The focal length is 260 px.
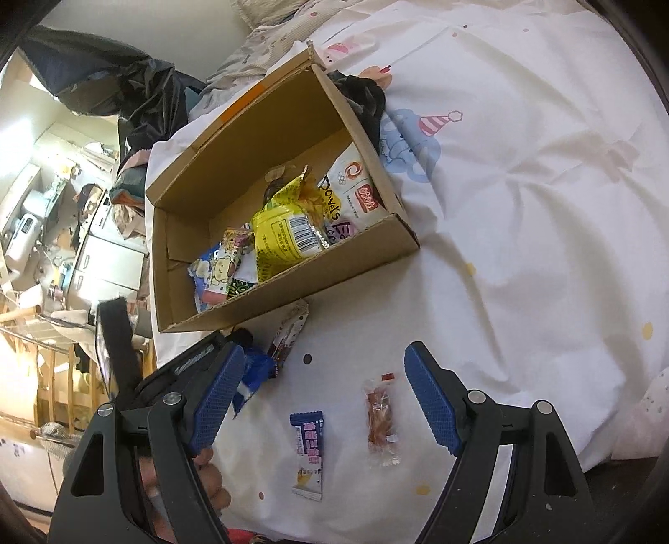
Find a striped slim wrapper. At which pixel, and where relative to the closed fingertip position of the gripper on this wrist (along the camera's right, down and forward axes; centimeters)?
(290,330), offset (-3.4, 1.4, 11.8)

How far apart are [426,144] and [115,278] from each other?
2.841 m

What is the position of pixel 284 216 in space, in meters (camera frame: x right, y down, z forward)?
(-0.030, -0.047, 0.190)

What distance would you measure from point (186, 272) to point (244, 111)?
220 mm

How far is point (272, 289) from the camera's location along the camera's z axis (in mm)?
194

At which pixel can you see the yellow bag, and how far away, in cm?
(280, 238), 18.6 cm

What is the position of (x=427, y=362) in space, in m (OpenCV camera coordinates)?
(0.041, 0.033, 0.091)

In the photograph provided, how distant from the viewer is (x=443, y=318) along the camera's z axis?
17.5cm

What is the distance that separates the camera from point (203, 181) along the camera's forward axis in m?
0.291

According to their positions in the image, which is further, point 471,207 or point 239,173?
point 239,173

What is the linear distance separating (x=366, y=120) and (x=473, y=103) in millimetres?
124

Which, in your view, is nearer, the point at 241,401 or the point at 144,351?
the point at 241,401

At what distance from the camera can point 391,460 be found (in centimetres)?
15.6

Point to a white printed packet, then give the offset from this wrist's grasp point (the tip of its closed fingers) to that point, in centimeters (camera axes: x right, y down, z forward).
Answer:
[355,196], offset (2.3, -10.0, 6.3)

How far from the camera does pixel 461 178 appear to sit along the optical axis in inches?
7.49

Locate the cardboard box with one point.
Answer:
[292,288]

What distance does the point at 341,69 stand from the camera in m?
0.360

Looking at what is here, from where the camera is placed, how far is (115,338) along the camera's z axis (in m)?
0.140

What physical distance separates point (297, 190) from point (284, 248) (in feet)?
0.169

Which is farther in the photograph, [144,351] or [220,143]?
[144,351]

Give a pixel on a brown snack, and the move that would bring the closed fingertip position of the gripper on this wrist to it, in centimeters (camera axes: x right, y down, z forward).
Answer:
(381, 423), offset (4.3, 7.4, 4.2)

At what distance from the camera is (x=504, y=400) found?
0.128m
